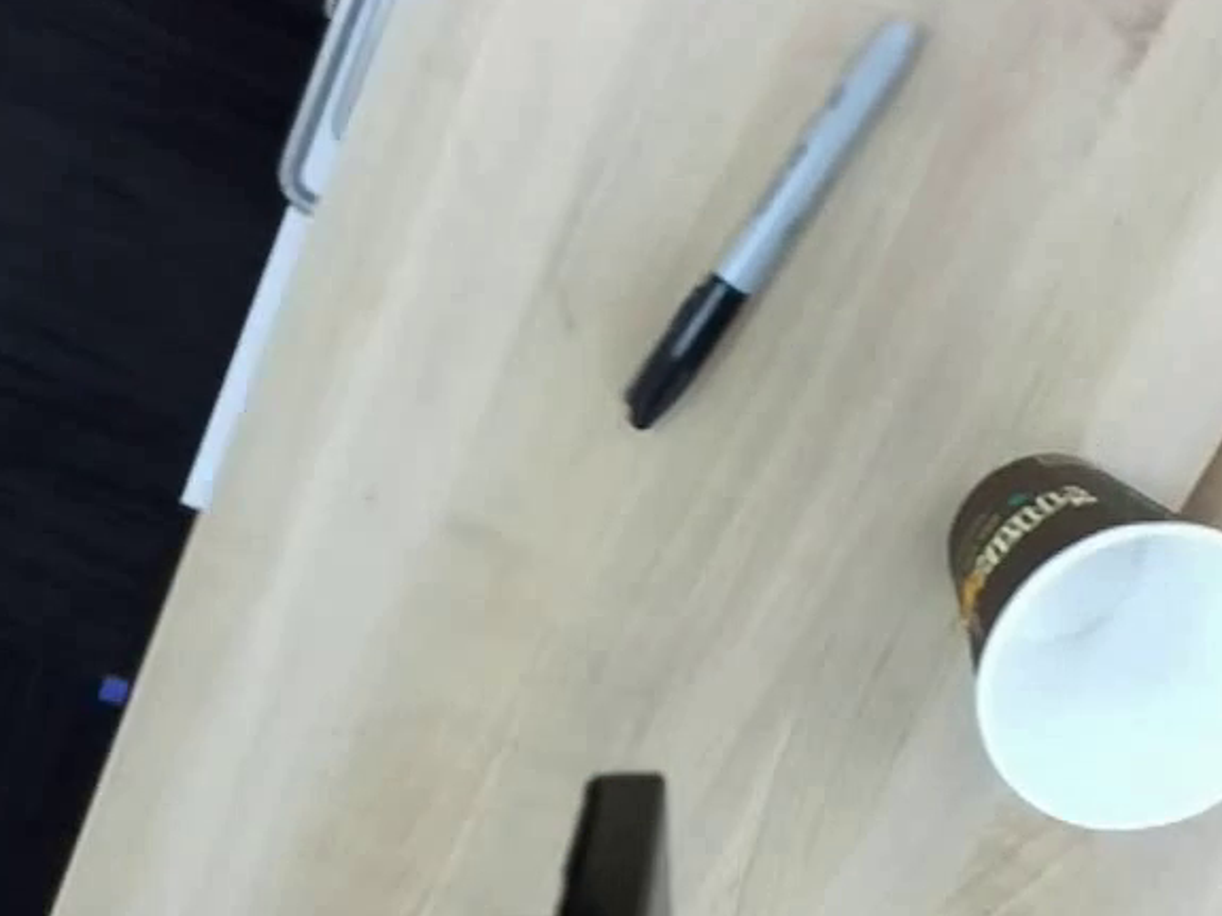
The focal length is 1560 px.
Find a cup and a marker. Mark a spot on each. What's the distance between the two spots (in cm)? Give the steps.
Cup: pixel (1133, 655), depth ≈ 48.3 cm
Marker: pixel (776, 219), depth ≈ 44.2 cm
Difference across the image ≈ 16.5 cm
Depth difference = 48.3 − 44.2 = 4.1 cm
Distance = √(difference across the image² + depth difference²) = √(16.5² + 4.1²) = 17.0 cm
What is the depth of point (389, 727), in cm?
50.5
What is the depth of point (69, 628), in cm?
140.6
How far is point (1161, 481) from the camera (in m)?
0.50
